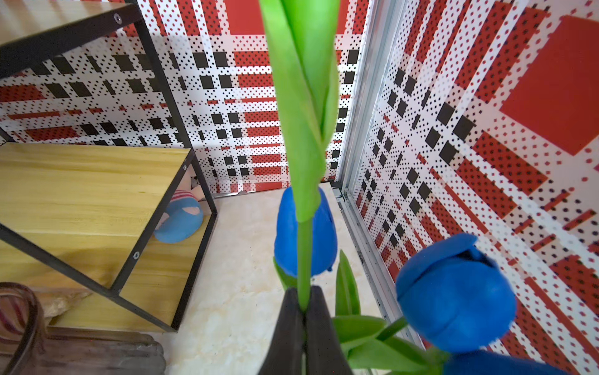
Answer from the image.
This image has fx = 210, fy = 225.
Input: What is the distance between the camera and the spot at column 169, row 195?
Output: 28 cm.
Input: For the log: distance between the spot at column 451, row 335 and the spot at column 142, row 67?
Output: 46 cm.
Input: Find the distance between the spot at column 451, row 335 and the camera.
Output: 8 cm.
Input: Estimate the true distance between the spot at column 169, row 195 and the spot at column 90, row 249.
Output: 9 cm.
